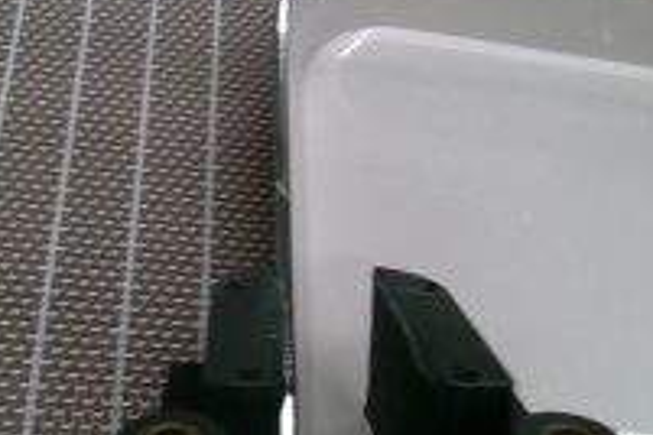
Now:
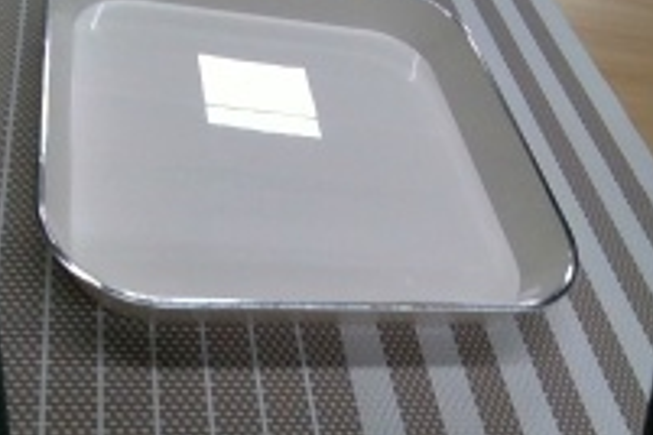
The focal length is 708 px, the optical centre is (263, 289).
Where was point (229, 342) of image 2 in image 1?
out of view
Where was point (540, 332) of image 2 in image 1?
out of view
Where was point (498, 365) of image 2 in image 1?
out of view
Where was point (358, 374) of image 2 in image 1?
out of view
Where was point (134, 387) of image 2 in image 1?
out of view
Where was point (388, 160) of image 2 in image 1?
out of view
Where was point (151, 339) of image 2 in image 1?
out of view
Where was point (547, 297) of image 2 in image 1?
out of view
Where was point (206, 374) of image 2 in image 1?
out of view
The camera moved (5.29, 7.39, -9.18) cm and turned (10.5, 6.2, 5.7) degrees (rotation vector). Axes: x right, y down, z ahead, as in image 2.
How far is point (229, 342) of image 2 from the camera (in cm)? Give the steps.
In image 1: out of view, so can't triangulate
Depth ≈ 17.8 cm
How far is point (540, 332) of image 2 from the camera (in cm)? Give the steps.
In image 1: out of view, so can't triangulate
Depth ≈ 20.6 cm
